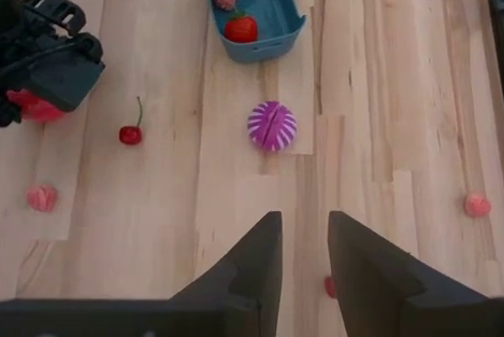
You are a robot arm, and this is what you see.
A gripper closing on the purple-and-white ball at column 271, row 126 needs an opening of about six centimetres.
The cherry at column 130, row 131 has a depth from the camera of thirty-nine centimetres.
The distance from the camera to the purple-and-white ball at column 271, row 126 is thirty-nine centimetres.
